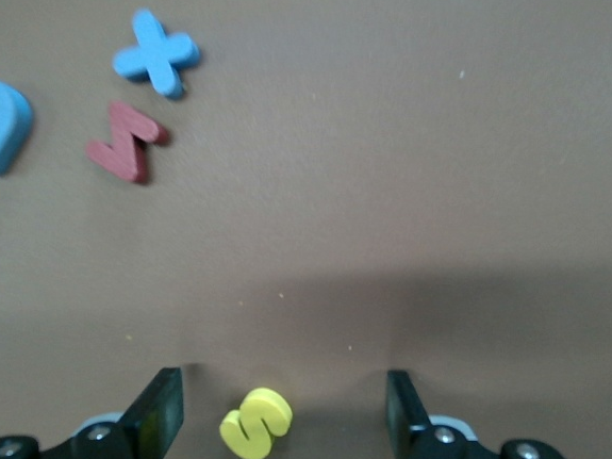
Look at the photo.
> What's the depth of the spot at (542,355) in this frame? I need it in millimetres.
143
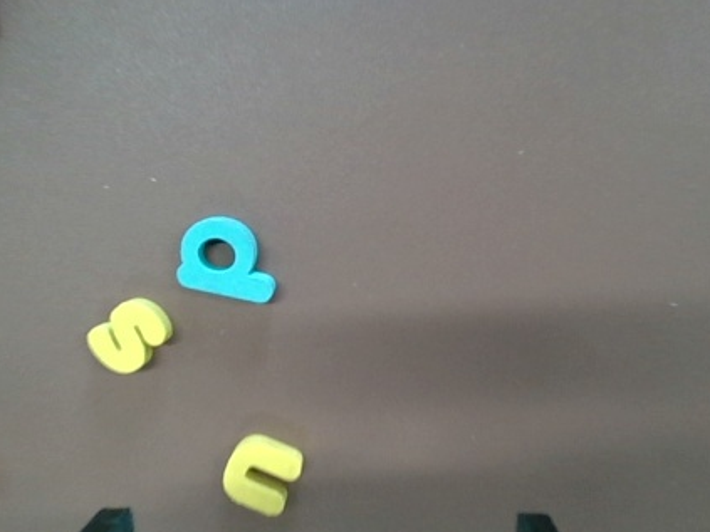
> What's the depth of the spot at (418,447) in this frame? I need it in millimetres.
228
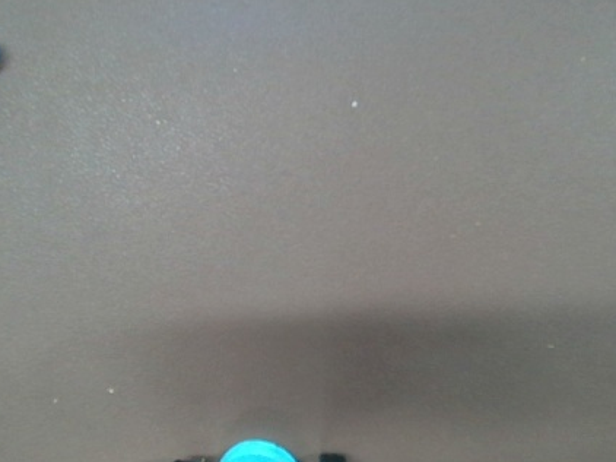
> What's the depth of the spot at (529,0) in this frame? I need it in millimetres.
157
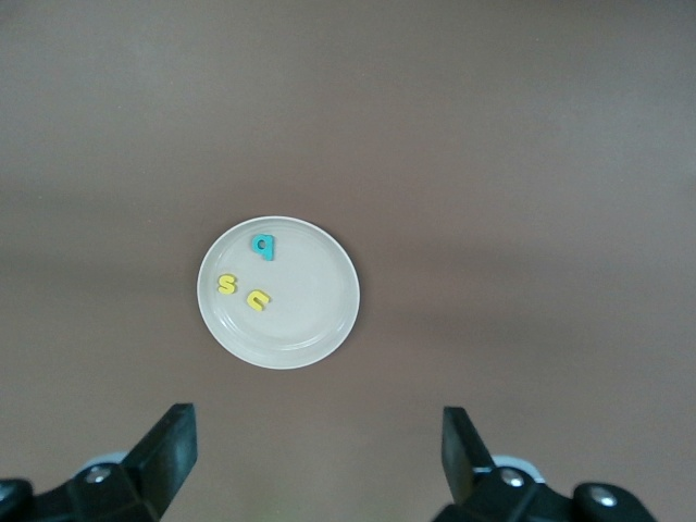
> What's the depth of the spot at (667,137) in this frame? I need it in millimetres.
494
